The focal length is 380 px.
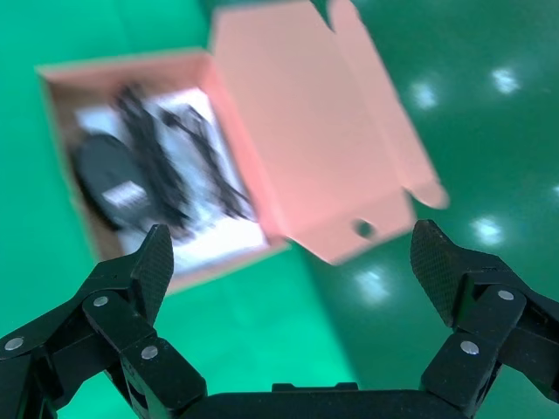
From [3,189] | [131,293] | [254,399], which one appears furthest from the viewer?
[3,189]

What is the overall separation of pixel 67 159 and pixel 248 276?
0.239 m

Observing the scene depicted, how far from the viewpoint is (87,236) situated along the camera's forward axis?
1.297ft

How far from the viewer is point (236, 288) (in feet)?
1.416

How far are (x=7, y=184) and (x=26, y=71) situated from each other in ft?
0.475

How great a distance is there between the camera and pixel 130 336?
0.279ft

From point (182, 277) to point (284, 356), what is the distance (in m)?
0.145

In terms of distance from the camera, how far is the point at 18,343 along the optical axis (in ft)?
0.278

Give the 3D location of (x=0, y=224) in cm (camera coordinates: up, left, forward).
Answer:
(-1.5, 28.0, 37.0)

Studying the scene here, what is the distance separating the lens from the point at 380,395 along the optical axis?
0.068 m

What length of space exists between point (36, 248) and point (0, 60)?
0.757ft

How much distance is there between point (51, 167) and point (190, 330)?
234 mm

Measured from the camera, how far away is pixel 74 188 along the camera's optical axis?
0.401m

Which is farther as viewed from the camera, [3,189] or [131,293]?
[3,189]

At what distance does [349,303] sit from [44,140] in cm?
40.4

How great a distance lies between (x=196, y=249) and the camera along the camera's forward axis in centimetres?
42.4

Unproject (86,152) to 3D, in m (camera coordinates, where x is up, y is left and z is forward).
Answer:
(0.062, 0.210, 0.407)

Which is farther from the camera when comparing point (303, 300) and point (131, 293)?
point (303, 300)

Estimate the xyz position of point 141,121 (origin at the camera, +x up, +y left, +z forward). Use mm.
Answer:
(103, 163, 442)

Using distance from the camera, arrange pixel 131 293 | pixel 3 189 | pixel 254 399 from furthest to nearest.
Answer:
pixel 3 189, pixel 131 293, pixel 254 399

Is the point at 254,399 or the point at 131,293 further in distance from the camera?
the point at 131,293

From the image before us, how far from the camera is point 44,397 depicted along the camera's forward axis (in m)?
0.083

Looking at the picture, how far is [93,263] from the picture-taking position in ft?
1.284
